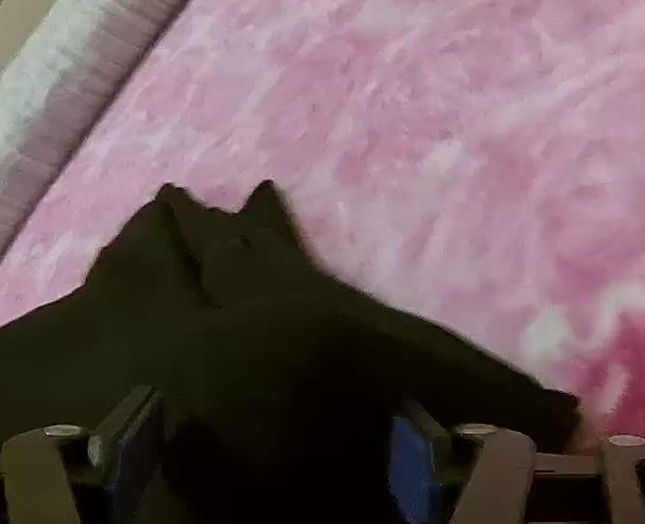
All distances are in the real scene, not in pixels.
A straight line from the spot at (443, 24) to the spot at (327, 136) would be 3.4 in long.
A straight line from the spot at (272, 119) to the spot at (518, 498) would be 14.7 in long.
A straight line from the spot at (495, 26) to the spot at (85, 49) would be 25.2 in long.
The scene depth at the spot at (443, 24) is 12.8 in.
Measured from the camera, the spot at (85, 49) is 30.8 in away.
The distance from the camera to the spot at (327, 136) is 14.1 in.
Depth-wise, of the spot at (495, 26) and the spot at (254, 54), the nearer is the spot at (495, 26).
